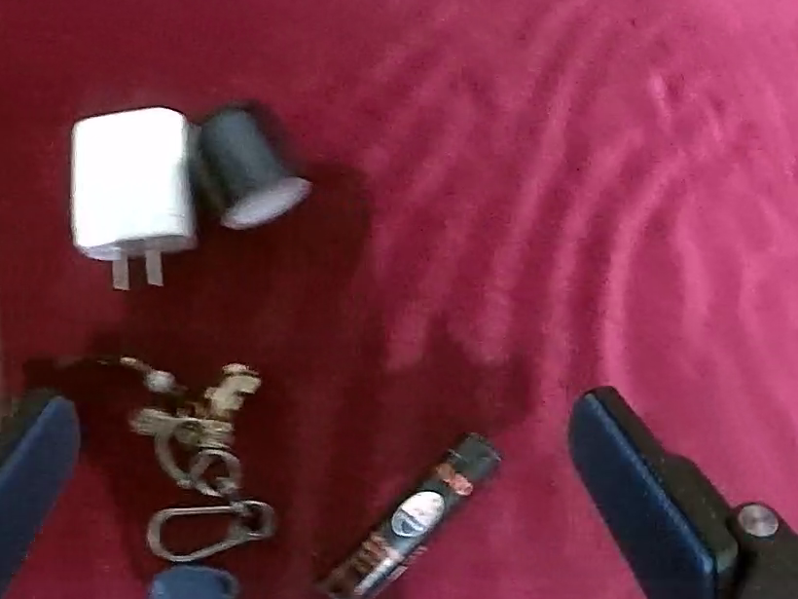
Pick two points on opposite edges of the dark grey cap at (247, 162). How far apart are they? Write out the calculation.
Actual size ≈ 3.0 cm
Endpoints: (205, 194), (274, 143)
Apparent size = √((274 - 205)² + (194 - 143)²) = 86 px
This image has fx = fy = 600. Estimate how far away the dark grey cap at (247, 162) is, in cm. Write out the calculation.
Depth = focal length × actual size / apparent size = 600 × 3.0 / 86 = 20.9 cm
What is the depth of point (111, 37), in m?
0.259
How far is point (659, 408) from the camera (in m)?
0.208
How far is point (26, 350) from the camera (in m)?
0.207
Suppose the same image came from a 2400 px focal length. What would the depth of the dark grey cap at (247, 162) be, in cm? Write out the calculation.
Depth = focal length × actual size / apparent size = 2400 × 3.0 / 86 = 83.7 cm
